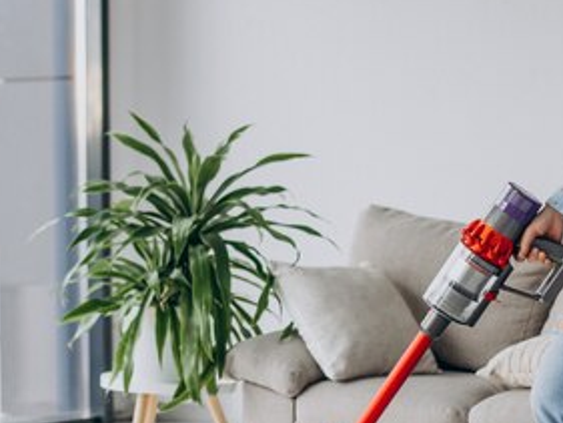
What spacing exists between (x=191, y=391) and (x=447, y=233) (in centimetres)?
82

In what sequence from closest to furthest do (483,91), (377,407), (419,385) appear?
(377,407)
(419,385)
(483,91)

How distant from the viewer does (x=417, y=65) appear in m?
5.56

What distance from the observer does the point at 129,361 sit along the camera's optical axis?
12.0ft

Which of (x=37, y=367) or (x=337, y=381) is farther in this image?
(x=37, y=367)

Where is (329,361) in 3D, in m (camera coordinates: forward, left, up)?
(3.45, -0.11, -0.35)

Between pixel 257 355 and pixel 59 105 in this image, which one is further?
pixel 59 105

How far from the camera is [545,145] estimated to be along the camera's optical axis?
5.29 meters

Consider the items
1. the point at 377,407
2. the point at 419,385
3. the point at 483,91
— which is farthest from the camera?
the point at 483,91

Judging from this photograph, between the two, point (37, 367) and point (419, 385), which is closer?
point (419, 385)

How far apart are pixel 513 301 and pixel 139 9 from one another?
2741mm

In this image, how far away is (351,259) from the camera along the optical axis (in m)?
4.00

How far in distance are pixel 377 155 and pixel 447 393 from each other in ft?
7.86

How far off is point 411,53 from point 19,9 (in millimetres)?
1499

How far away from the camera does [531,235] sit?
8.30ft

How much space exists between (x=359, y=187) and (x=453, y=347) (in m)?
1.90

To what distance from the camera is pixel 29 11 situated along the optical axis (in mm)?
5770

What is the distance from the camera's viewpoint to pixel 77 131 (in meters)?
5.93

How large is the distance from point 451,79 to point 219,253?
2060 mm

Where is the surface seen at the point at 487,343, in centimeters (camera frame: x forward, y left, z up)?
(375, -52, -33)

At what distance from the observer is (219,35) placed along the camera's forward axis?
5.92m

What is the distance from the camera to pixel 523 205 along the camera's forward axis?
252 centimetres

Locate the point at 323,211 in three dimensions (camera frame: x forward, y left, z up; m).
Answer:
(5.69, -0.16, 0.00)
